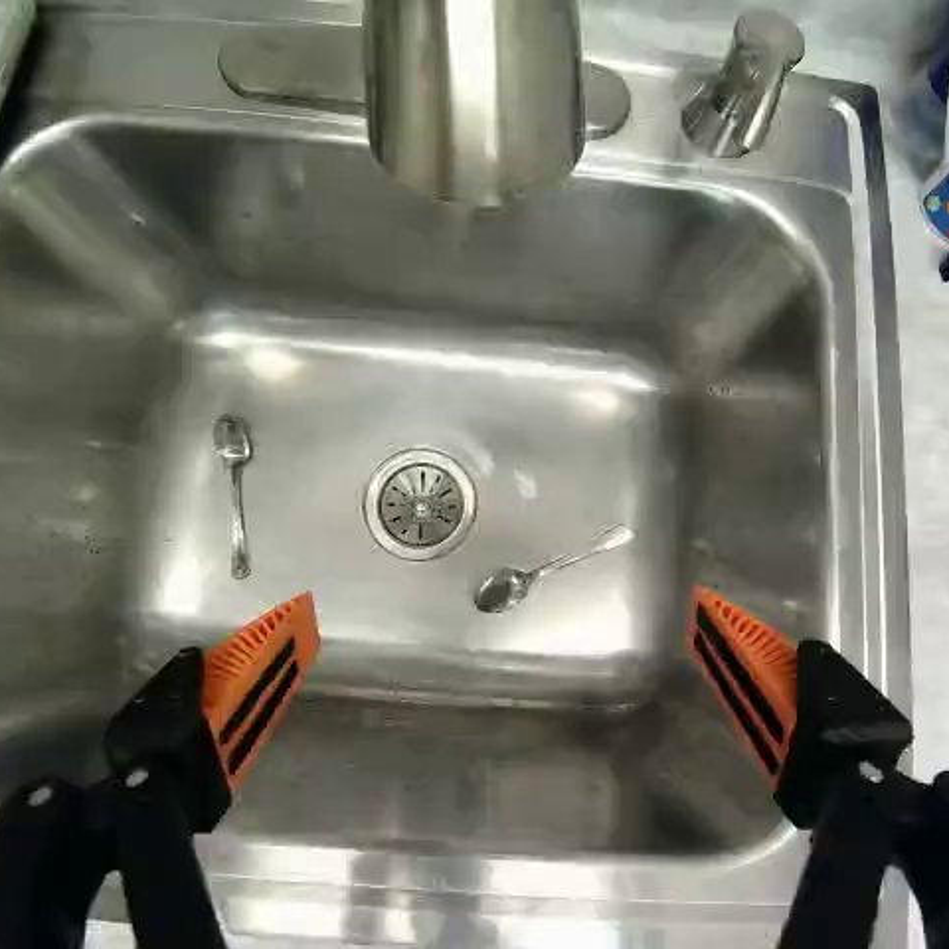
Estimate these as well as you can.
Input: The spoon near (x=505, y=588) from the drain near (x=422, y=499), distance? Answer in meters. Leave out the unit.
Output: 0.124
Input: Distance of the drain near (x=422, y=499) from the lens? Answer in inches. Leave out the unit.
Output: 19.3
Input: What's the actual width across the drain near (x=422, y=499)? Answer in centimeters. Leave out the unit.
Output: 11.1
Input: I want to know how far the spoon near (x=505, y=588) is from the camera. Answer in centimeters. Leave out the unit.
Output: 47.7
